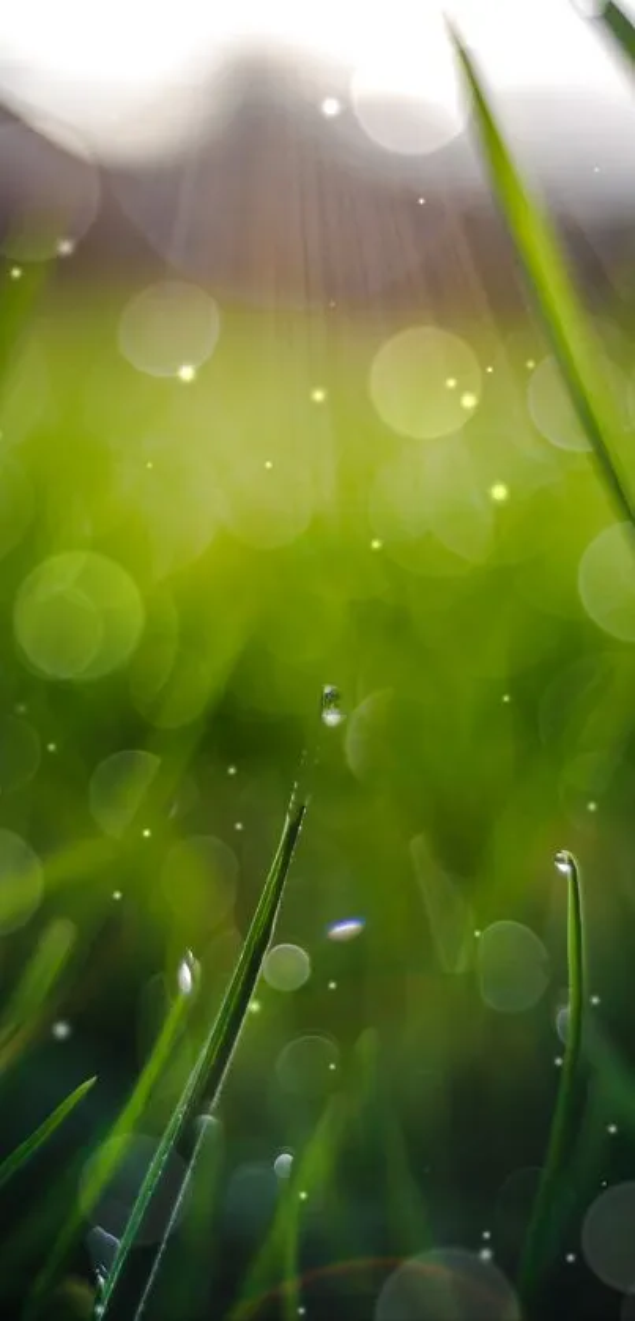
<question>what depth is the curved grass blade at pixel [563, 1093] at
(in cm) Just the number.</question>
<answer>16.0</answer>
